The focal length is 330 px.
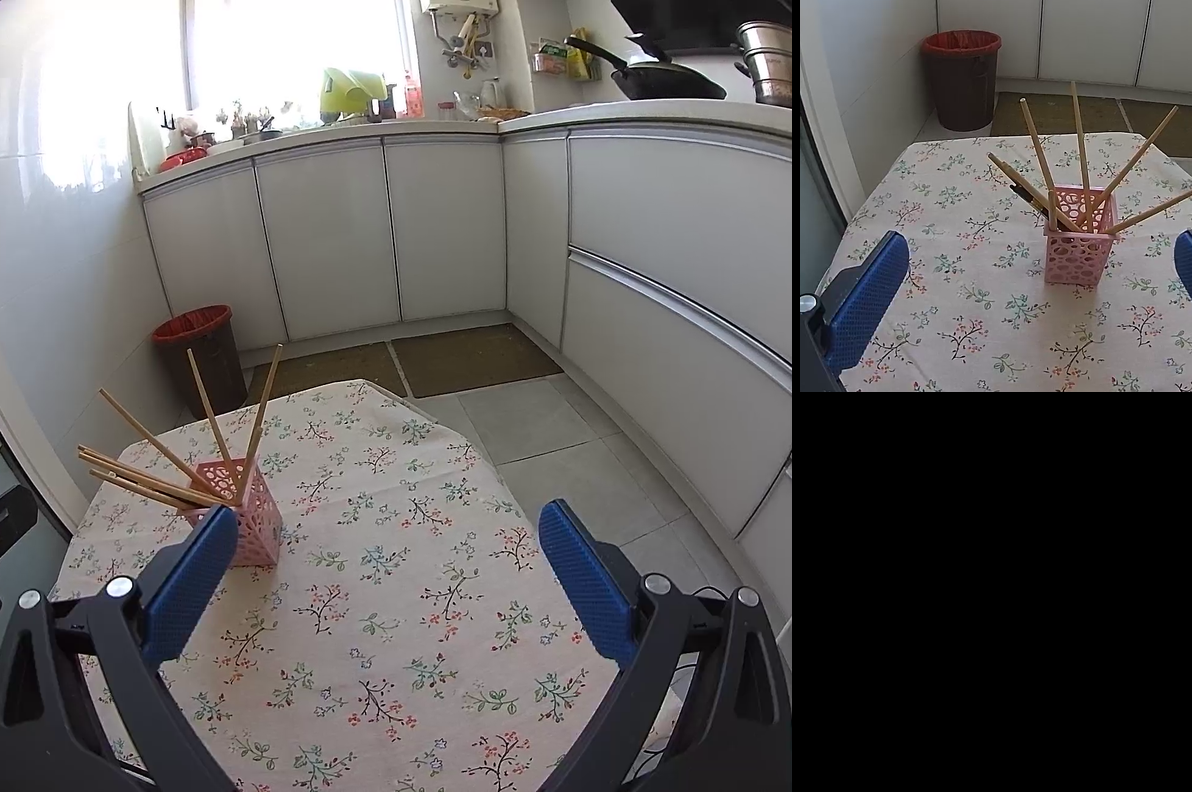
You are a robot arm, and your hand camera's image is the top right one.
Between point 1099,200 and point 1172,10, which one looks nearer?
point 1099,200

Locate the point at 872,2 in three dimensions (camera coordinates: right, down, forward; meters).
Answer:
(-0.314, -0.443, 0.645)

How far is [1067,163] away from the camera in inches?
21.40

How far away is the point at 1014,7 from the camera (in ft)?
3.40

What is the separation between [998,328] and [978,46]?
101.5 cm

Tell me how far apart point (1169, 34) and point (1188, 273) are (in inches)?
49.36

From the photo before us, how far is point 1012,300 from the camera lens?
37.6 cm

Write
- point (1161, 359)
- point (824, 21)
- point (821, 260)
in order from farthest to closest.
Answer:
1. point (824, 21)
2. point (821, 260)
3. point (1161, 359)

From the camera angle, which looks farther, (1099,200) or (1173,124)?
(1173,124)

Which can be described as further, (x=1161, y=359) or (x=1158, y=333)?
(x=1158, y=333)

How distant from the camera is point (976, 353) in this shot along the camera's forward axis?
32.7cm

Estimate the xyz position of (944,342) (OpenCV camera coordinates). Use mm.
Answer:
(-61, 164, 338)

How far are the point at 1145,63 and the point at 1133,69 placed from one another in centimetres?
5.8

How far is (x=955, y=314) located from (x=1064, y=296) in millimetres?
129

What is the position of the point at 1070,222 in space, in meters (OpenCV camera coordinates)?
(0.074, 0.028, 0.325)

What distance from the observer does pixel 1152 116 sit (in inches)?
45.86

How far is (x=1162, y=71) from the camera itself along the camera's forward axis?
1121mm

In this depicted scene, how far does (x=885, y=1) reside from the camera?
0.70 metres

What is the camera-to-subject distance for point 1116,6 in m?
0.97

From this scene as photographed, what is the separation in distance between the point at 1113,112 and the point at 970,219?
3.102ft

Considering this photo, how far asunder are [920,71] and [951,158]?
24.34 inches

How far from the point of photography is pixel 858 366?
308mm

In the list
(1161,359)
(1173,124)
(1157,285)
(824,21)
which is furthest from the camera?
(1173,124)
